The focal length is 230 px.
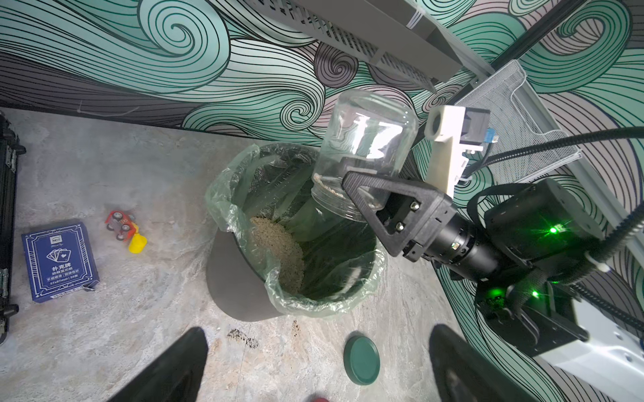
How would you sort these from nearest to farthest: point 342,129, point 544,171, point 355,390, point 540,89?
point 342,129 < point 355,390 < point 544,171 < point 540,89

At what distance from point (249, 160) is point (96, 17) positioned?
0.349 m

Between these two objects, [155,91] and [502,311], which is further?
[155,91]

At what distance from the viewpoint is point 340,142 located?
0.210 meters

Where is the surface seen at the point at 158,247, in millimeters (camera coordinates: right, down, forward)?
(-275, 68, 389)

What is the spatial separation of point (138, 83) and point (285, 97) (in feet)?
0.966

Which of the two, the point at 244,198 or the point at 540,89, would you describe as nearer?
the point at 244,198

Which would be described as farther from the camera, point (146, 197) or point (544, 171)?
point (544, 171)

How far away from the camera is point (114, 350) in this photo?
0.312m

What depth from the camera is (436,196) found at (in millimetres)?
196

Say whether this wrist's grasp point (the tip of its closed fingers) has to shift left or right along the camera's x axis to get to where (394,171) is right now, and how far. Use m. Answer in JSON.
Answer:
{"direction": "right", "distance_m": 0.073}

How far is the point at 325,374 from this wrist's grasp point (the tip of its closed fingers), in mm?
426

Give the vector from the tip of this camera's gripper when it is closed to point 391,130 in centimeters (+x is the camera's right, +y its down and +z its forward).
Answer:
(6.5, -11.2, 10.3)

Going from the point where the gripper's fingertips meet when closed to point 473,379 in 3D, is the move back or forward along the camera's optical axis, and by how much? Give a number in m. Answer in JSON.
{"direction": "back", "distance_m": 0.025}

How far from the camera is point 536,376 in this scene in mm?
602

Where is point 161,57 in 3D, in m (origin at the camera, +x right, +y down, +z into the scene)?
(-0.285, -0.252, 0.410)

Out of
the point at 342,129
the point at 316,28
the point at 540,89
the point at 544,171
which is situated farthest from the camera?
the point at 540,89

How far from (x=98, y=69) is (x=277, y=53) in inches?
12.55

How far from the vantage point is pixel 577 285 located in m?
0.204

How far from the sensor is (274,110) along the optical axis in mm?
579

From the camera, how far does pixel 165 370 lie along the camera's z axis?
0.226 ft

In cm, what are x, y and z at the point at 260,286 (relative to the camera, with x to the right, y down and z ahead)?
(-5.6, 7.4, 21.8)

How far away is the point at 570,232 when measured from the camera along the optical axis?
0.182 m

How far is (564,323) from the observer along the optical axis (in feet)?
0.668

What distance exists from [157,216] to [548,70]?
946 mm

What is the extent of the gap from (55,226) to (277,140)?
47.6 centimetres

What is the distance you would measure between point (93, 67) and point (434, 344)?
23.46 inches
